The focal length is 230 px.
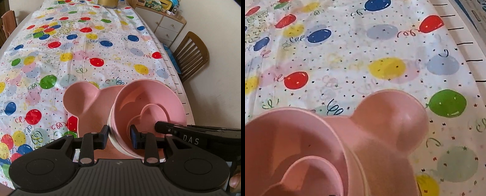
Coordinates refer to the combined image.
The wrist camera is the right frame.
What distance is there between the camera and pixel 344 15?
43.7 centimetres

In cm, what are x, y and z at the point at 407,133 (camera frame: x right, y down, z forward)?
(4.1, 3.3, 21.9)

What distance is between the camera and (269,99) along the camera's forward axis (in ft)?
1.152

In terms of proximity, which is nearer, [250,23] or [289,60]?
[289,60]

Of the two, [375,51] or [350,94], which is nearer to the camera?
[350,94]

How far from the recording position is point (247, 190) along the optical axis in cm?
14.0

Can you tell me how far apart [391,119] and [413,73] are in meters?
0.113

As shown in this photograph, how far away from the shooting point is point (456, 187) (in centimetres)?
22.0

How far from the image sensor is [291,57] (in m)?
0.398

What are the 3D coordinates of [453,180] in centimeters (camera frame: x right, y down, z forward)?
(9.6, 8.4, 22.5)

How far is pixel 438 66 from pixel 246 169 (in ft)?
0.880

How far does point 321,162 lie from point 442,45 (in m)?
0.261

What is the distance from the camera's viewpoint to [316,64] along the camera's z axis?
0.371 metres

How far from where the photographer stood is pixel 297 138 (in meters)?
0.151

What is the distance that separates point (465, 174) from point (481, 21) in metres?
0.753

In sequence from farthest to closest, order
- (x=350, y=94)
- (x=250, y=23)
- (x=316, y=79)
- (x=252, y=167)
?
(x=250, y=23)
(x=316, y=79)
(x=350, y=94)
(x=252, y=167)

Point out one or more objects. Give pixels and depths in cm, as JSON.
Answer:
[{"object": "plate", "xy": [396, 122], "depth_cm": 22.9}]

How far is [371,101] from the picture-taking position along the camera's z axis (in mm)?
234
